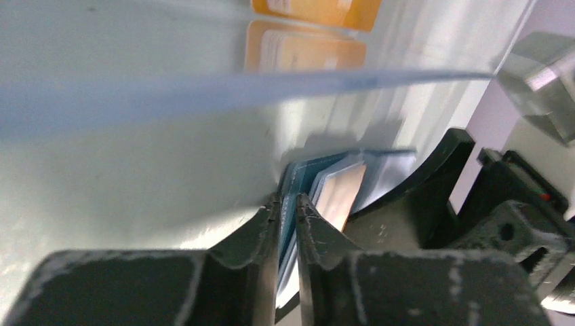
The surface at (217, 210) has a depth from the camera of 12.0cm.
Of the surface at (386, 82) and the surface at (300, 47), the shallower in depth is the surface at (300, 47).
From the viewpoint of this photo, the surface at (76, 117) is 6.7cm away.
